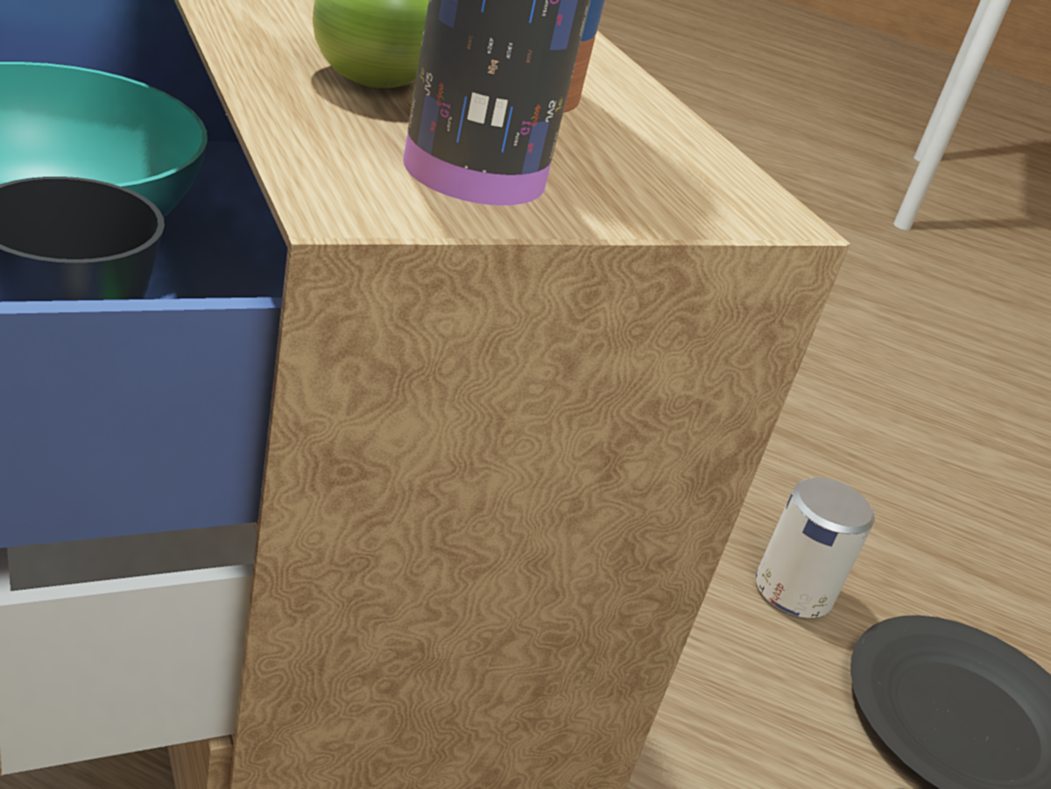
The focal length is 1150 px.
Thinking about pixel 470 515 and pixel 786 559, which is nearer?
pixel 470 515

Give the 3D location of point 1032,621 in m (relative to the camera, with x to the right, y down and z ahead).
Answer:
(0.486, 0.217, 1.102)

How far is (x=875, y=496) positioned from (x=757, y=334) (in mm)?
707

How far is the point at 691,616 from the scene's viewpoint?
702 mm

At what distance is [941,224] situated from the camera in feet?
6.338

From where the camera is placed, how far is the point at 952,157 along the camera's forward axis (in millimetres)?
2251

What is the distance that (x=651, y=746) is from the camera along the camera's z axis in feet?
2.874

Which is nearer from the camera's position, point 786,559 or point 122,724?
point 122,724

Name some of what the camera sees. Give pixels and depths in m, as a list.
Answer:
- cup [75, 233]: 0.619 m

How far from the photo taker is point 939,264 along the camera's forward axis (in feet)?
5.863

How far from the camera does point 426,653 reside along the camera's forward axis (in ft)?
2.053

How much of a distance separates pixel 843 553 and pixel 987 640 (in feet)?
0.579

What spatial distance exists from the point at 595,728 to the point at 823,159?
156.9 centimetres

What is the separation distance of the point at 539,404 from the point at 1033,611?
0.775 m

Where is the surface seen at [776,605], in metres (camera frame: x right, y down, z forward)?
(0.226, 0.189, 1.032)

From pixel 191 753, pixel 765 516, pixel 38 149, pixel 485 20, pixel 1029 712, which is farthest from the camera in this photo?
pixel 765 516

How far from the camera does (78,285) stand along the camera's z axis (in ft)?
1.806

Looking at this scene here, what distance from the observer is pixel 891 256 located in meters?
1.772
